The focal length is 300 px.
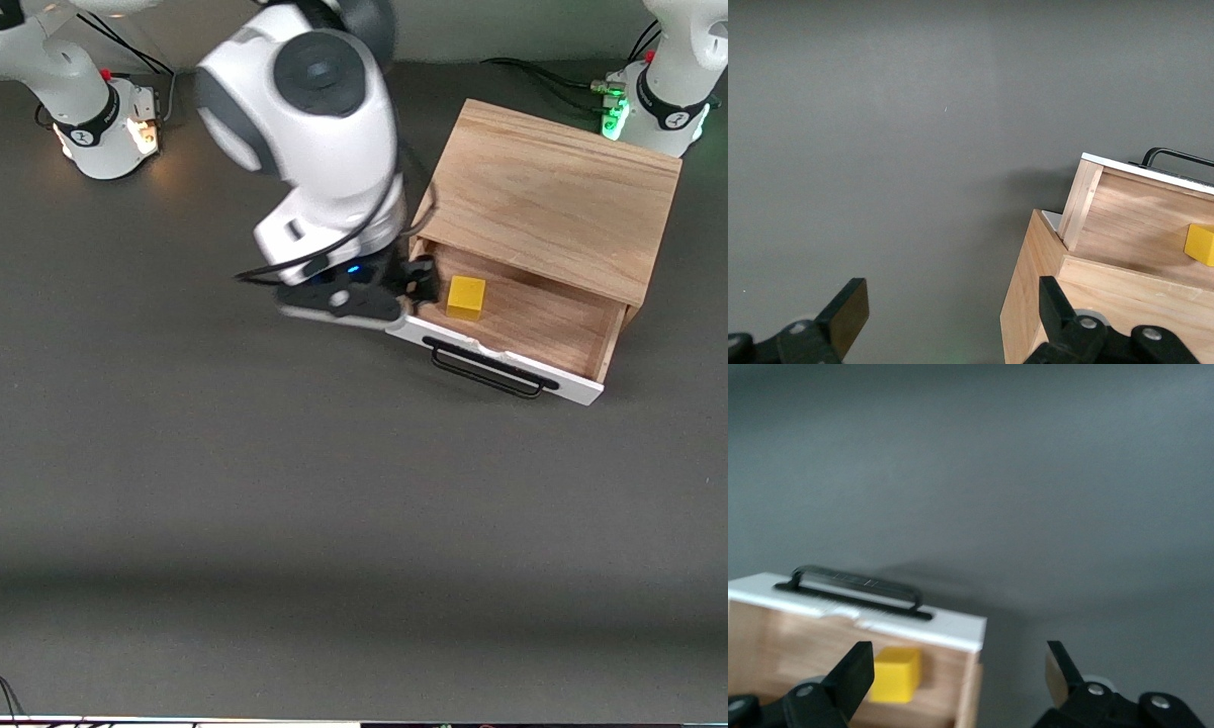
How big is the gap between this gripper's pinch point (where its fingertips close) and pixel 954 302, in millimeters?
508

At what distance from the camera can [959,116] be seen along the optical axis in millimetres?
540

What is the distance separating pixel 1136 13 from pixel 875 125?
49.5cm

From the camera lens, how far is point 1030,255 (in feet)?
1.717

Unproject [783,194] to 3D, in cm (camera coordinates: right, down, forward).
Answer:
(-37.5, 1.8, 57.8)

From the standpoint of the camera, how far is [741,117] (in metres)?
0.543

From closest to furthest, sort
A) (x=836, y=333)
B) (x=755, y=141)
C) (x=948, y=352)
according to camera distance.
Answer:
(x=836, y=333) < (x=755, y=141) < (x=948, y=352)

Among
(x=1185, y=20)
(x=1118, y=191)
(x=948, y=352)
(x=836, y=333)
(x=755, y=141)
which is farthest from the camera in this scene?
(x=948, y=352)

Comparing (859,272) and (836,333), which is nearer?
(836,333)

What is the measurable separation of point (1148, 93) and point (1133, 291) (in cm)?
35.3

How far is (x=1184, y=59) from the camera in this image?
1.683 feet

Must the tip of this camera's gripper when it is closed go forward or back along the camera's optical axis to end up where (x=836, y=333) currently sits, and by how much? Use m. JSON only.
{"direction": "back", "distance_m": 0.047}

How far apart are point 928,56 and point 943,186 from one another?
23.8cm

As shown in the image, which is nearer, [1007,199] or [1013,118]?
[1013,118]

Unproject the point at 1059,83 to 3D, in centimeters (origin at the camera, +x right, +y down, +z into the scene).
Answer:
(15.4, -18.3, 52.4)

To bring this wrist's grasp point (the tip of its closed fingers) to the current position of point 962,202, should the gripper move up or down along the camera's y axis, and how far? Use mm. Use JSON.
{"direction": "up", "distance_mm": 29}

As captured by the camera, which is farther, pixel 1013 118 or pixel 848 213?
pixel 848 213

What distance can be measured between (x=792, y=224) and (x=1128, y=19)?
0.736 meters

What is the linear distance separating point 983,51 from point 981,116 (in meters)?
0.112

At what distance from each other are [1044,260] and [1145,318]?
0.496ft

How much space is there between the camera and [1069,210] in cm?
44.2

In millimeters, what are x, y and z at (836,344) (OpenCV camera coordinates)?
(-55, 64, 117)

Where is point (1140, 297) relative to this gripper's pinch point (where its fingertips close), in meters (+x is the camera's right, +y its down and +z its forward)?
(0.232, 0.087, 0.223)

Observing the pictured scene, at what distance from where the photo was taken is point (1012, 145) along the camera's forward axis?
0.551 meters

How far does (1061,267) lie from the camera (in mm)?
379

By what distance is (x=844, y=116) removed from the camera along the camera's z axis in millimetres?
541

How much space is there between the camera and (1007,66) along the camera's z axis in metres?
0.518
